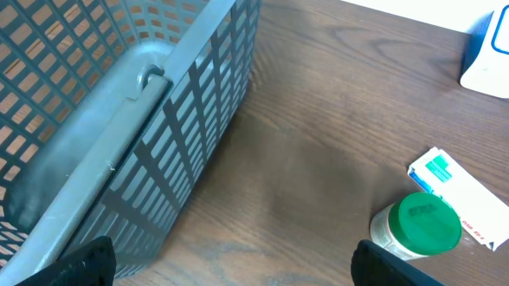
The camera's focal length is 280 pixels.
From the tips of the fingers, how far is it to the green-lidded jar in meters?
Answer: 0.284
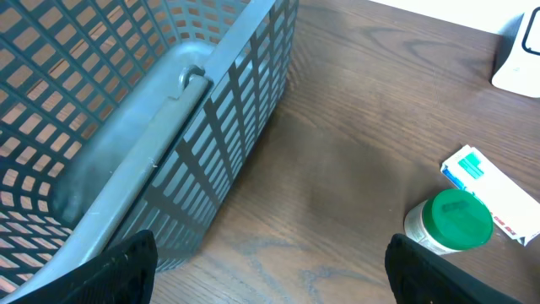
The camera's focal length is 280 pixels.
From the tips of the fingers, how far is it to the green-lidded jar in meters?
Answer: 0.285
